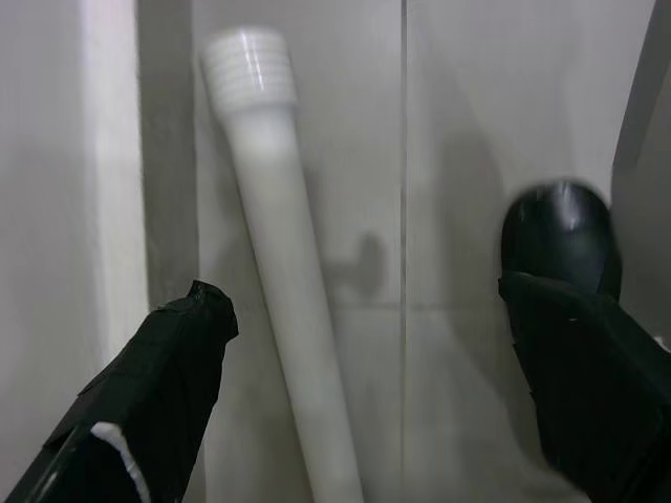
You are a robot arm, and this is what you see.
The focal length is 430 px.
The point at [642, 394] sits 61 millimeters from the camera.
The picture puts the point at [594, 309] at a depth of 74 millimeters.
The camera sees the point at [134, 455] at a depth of 60 millimeters.
